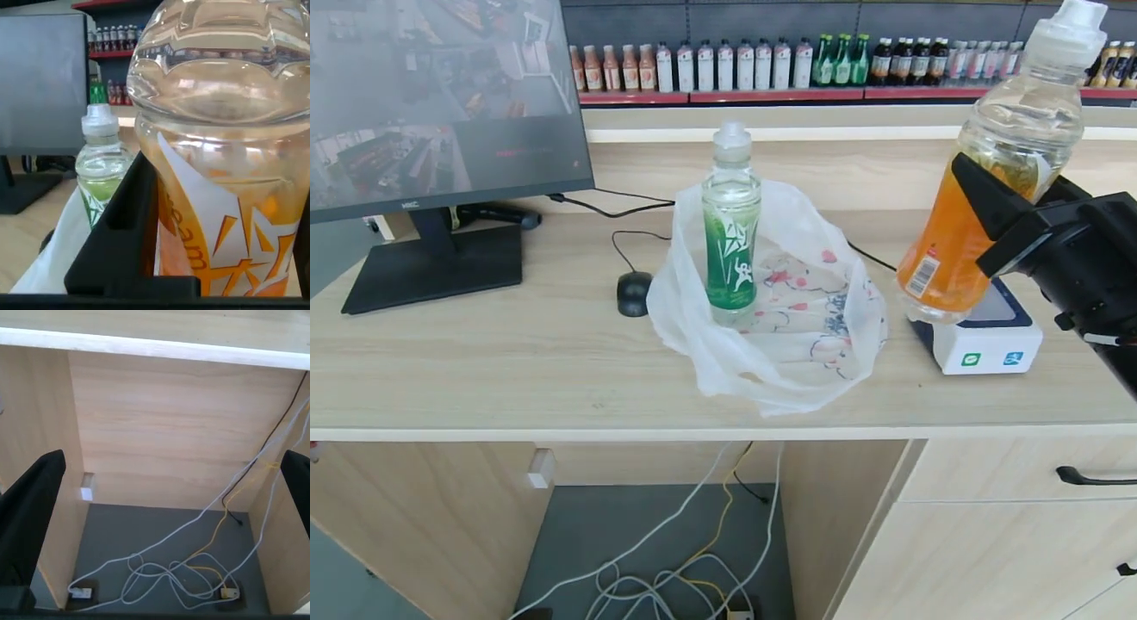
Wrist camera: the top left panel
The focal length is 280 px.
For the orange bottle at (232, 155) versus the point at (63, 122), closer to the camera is the orange bottle at (232, 155).
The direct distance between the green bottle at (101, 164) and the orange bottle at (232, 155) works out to 24.7 cm.
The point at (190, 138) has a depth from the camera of 8.4 cm.
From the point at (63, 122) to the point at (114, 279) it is 58.2 cm.
